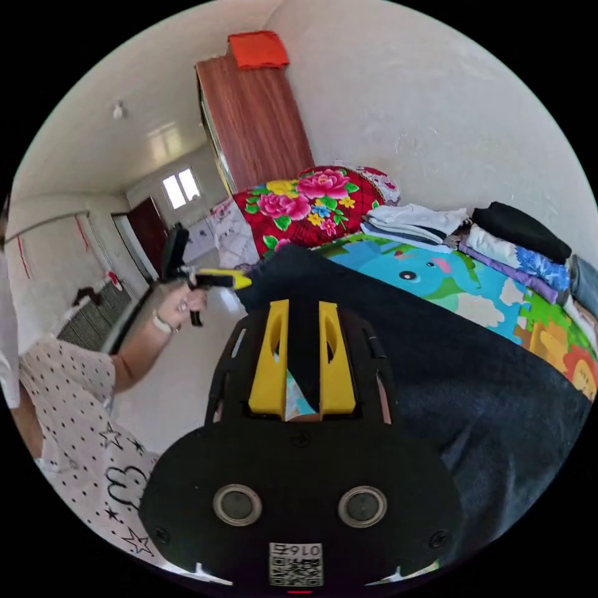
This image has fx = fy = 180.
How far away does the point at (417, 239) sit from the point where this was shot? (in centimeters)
63.8 cm
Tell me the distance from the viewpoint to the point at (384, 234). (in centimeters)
78.4 cm
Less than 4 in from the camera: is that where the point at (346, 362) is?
Yes
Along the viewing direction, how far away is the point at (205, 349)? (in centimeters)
164.4 cm
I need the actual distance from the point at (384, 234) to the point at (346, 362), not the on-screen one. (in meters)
0.895 m
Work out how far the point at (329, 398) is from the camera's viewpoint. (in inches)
2.4 in
